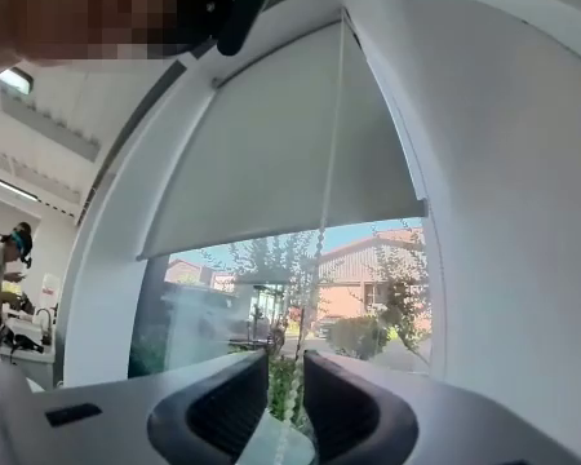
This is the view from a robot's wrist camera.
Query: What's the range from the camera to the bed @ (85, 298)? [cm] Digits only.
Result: Not in the image
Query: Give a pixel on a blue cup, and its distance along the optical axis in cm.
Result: No blue cup visible
